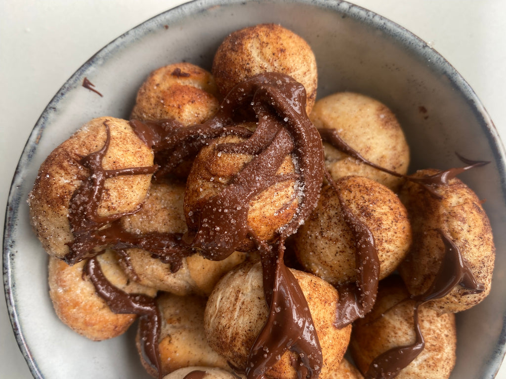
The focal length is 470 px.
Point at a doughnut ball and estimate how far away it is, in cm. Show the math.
Pixel: (457, 229)
Opposite edges: (435, 170), (458, 311)
Apparent span = √((458 - 435)² + (311 - 170)²) = 143 px
Physical span ≈ 4.5 cm
Depth = focal length × physical span / apparent span = 470 × 4.5 / 143 = 14.8 cm
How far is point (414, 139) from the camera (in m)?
0.176
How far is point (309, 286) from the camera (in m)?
0.138
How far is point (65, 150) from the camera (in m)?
0.139
